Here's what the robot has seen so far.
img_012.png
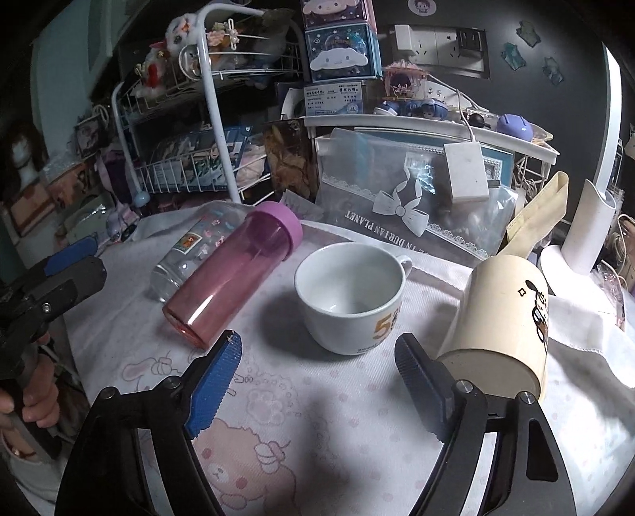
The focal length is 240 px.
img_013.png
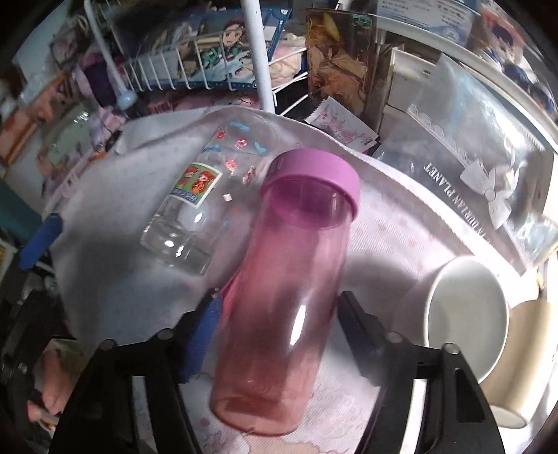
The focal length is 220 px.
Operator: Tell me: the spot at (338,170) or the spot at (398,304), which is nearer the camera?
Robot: The spot at (338,170).
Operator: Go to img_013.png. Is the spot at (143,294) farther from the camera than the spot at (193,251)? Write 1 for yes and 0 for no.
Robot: 1
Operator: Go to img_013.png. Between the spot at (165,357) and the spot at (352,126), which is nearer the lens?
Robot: The spot at (165,357).
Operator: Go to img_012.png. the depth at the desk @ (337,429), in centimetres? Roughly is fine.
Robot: 15 cm.
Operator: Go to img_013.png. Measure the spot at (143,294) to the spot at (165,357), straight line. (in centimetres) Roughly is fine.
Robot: 14 cm.
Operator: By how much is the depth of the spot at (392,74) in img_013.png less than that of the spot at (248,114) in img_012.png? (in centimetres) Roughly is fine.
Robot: 35 cm.
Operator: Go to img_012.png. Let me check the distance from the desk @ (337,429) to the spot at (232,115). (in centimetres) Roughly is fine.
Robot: 66 cm.
